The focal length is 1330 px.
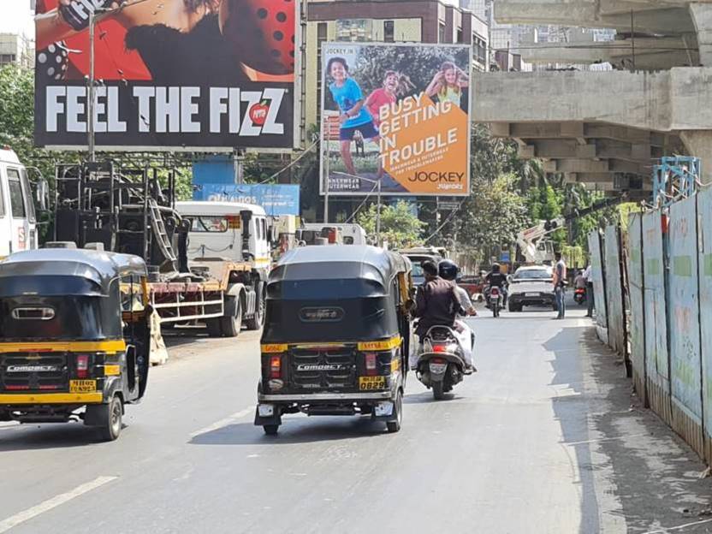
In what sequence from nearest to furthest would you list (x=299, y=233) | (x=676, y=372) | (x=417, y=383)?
(x=676, y=372), (x=417, y=383), (x=299, y=233)

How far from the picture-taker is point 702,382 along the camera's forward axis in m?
10.8

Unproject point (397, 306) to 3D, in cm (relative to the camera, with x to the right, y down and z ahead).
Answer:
(47, 45, 1507)

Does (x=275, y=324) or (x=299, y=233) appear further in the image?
(x=299, y=233)

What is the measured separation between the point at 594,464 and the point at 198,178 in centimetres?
4006

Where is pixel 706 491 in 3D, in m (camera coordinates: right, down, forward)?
(2.61, 1.67, 9.89)

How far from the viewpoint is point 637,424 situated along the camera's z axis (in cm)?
1404

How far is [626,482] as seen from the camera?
34.1 feet

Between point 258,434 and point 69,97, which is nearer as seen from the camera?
point 258,434

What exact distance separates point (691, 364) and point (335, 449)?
327 cm

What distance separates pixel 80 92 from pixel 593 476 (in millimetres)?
40342

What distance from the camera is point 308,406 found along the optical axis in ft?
43.7

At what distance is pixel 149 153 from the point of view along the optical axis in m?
48.5

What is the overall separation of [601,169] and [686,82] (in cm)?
2305

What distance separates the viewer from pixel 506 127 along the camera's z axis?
4772cm

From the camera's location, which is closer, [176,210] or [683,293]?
[683,293]

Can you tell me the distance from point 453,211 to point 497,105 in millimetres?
37848

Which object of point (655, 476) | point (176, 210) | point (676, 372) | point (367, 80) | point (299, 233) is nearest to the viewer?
point (655, 476)

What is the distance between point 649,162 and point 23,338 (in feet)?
138

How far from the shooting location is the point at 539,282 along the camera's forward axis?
4375 centimetres

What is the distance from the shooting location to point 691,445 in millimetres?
11765

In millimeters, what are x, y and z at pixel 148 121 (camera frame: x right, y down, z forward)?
(-7516, -5285, 48065)

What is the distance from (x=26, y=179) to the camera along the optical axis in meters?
20.4
